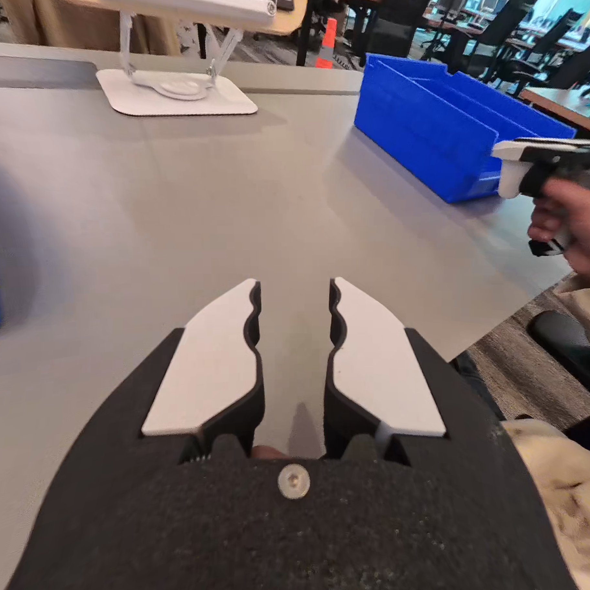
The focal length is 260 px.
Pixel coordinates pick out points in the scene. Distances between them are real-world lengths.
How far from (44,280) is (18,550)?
0.168 meters

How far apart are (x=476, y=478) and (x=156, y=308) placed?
21.5 centimetres

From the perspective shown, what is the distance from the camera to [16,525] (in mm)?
125

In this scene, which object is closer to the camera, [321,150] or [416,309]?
[416,309]

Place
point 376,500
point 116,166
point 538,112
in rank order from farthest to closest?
point 538,112 → point 116,166 → point 376,500

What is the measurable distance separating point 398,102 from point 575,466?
513mm

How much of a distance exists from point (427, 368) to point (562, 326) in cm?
41.8

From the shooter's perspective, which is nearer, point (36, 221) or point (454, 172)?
point (36, 221)

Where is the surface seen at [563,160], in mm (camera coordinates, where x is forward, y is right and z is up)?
(263, 270, 135)

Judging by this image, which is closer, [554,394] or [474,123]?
[474,123]

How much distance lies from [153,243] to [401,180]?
1.219 ft

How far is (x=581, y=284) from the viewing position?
0.298m

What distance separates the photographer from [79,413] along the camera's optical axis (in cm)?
15.7

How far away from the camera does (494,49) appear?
2806mm

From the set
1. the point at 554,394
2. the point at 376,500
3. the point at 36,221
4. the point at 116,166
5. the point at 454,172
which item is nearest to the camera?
the point at 376,500

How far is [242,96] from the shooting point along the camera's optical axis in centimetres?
49.0

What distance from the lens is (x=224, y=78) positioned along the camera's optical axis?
52.7 centimetres

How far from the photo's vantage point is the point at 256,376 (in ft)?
0.243

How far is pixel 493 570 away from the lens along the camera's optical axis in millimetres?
38

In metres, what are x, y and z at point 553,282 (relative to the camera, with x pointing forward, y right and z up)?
(0.329, 0.329, 0.015)

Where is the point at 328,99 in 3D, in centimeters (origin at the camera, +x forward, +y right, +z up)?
(58.5, 7.4, 42.9)

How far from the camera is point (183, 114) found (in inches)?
15.97

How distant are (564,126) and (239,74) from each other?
0.601 m
